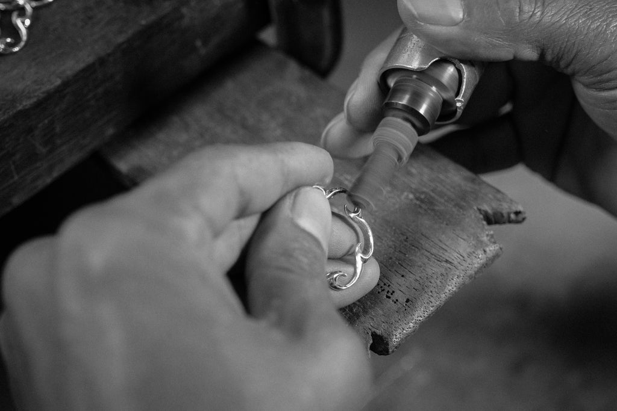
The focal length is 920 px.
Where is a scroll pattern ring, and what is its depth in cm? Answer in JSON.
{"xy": [360, 247], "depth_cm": 22.1}
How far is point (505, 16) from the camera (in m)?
0.228
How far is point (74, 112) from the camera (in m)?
0.236
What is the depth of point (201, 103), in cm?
26.8
